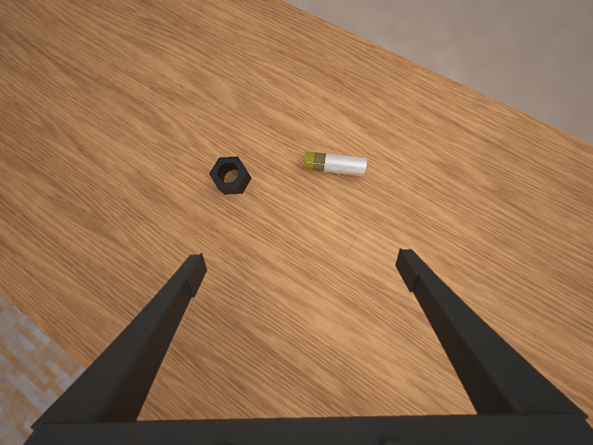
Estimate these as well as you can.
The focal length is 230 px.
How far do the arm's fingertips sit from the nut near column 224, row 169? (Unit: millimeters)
~199 millimeters
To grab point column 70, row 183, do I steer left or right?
Left
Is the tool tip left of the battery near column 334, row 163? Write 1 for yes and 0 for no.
1
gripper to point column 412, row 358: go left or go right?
Right
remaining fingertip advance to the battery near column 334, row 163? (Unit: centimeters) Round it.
~16 centimeters
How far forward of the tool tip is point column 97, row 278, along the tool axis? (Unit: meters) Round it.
~0.11 meters
